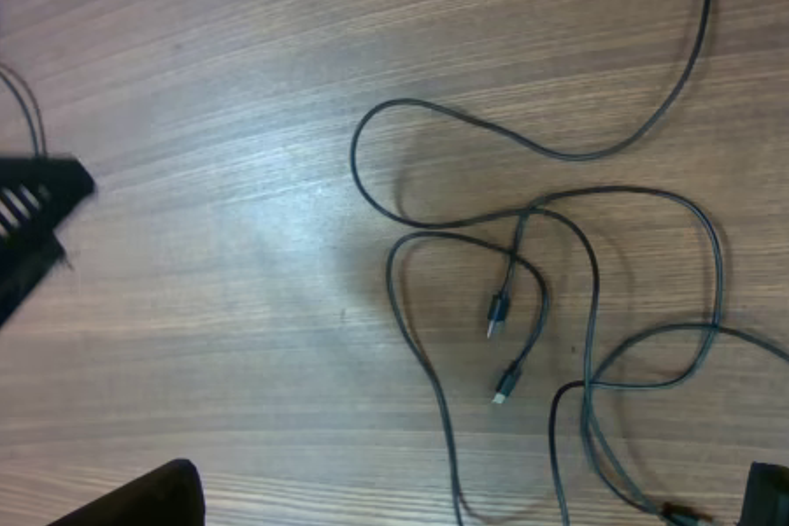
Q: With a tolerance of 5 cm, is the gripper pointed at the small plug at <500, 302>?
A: no
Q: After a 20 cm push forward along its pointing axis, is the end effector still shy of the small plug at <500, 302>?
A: yes
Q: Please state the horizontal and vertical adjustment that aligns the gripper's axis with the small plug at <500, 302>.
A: right: 1.1 cm / down: 9.8 cm
